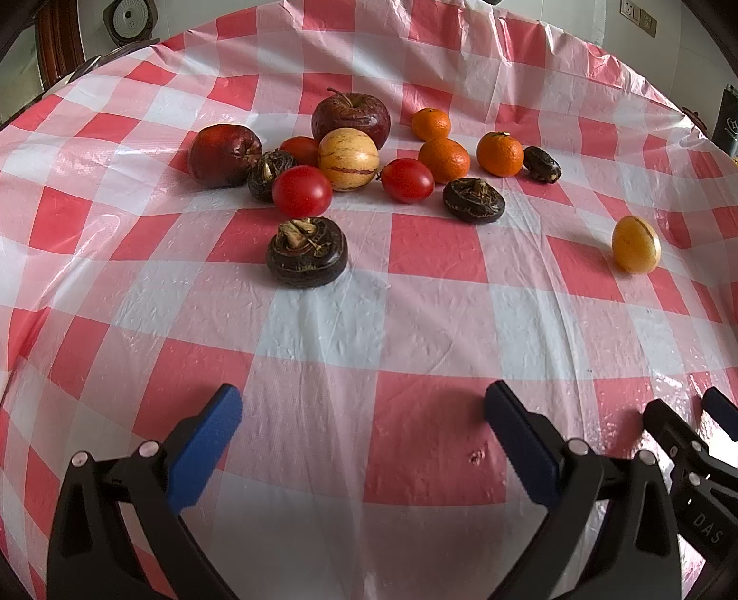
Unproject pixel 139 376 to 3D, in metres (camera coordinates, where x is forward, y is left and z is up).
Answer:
(0.115, 0.121, -0.040)

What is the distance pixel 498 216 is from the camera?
0.581ft

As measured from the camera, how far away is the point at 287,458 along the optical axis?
0.10 meters

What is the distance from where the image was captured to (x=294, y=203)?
0.550 feet

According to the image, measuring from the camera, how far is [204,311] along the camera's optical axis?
0.461ft

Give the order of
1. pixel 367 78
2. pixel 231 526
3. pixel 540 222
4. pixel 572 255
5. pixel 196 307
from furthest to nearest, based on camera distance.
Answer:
pixel 367 78 → pixel 540 222 → pixel 572 255 → pixel 196 307 → pixel 231 526

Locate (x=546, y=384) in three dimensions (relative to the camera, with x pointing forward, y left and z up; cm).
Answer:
(11.6, -8.4, -4.0)

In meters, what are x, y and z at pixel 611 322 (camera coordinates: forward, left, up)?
(0.137, -0.153, -0.013)

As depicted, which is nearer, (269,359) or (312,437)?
(312,437)

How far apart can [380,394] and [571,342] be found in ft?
0.35

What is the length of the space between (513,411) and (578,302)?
10.9 cm

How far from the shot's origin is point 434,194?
20.6cm

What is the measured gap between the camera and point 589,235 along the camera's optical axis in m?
0.19

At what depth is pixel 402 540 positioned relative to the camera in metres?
0.08

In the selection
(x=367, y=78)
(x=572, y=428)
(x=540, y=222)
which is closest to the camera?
(x=572, y=428)

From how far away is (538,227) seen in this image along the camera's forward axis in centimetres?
18.9

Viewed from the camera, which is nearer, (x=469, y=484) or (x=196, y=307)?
(x=469, y=484)

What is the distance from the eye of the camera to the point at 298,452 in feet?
0.33

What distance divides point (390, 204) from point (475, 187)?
0.198 feet

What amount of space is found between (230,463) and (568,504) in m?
0.12

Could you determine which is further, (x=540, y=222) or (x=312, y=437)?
(x=540, y=222)

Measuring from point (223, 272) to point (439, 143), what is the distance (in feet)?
0.58

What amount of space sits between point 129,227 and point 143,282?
0.09 metres
